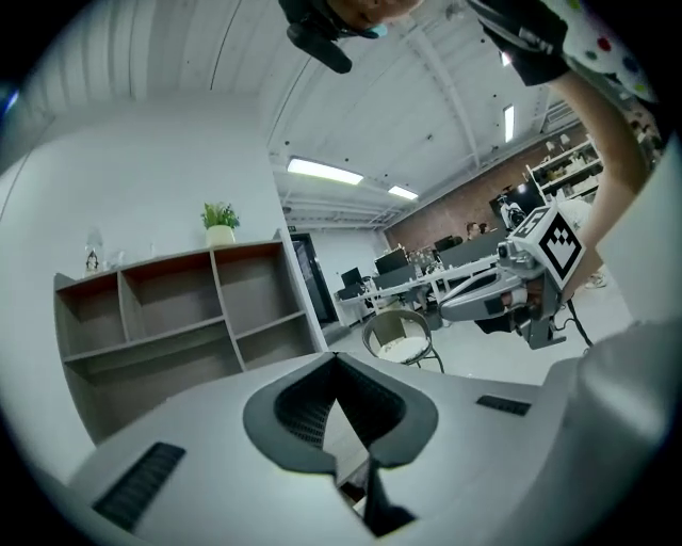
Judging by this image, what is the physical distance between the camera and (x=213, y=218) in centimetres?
43.6

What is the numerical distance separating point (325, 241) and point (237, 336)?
3711 mm

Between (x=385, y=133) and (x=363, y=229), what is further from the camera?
(x=363, y=229)

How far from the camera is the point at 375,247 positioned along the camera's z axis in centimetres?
490.5

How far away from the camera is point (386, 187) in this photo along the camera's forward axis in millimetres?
3361

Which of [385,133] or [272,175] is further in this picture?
[385,133]

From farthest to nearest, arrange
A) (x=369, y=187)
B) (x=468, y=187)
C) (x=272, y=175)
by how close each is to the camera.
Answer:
(x=468, y=187), (x=369, y=187), (x=272, y=175)

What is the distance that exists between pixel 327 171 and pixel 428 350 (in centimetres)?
215.4

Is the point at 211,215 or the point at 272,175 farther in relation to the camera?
the point at 272,175

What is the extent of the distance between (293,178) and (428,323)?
3046mm

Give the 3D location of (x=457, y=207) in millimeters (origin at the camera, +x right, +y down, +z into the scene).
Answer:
(3478, -1969, 3969)

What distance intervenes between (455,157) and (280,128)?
12.897 feet

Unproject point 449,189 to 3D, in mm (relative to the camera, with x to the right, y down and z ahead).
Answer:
(3244, -2525, 3955)

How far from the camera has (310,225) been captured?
3625 millimetres

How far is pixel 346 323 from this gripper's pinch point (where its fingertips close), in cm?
368.0

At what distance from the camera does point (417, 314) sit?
1.310m

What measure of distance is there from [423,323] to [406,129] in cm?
287.8

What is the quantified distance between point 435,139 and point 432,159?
25.16 inches

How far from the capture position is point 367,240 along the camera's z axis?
4779 mm

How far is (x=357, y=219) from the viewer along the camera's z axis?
434.5 cm

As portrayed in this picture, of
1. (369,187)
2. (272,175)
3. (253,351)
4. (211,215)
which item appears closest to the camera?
(211,215)

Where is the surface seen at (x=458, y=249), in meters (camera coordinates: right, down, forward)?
(1.491, -0.311, 1.755)

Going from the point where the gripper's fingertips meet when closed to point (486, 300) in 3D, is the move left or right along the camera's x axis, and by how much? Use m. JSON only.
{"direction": "right", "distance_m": 0.153}

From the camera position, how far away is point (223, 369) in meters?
0.423

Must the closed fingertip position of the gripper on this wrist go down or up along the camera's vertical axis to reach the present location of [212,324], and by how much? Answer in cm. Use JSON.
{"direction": "down", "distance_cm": 10.2}

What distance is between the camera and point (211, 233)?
42.9 cm

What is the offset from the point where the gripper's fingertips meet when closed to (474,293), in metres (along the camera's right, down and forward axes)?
(0.154, -0.029, 0.051)
